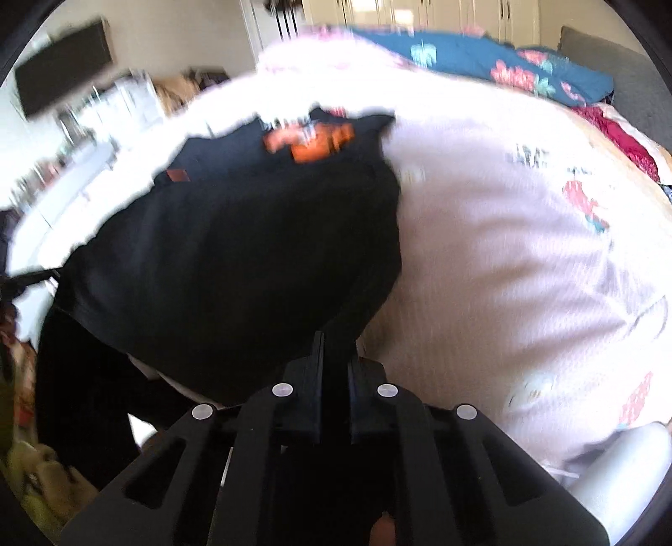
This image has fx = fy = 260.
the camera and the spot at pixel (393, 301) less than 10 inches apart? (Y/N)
Y
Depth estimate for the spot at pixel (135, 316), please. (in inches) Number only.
6.5
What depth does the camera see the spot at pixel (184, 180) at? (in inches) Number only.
12.6
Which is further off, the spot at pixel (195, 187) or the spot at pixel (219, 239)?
spot at pixel (195, 187)
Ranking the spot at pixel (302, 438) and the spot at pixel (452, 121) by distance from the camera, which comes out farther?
spot at pixel (452, 121)
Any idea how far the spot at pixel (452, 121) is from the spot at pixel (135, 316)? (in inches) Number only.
20.2
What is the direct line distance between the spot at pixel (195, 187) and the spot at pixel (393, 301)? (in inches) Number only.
11.4
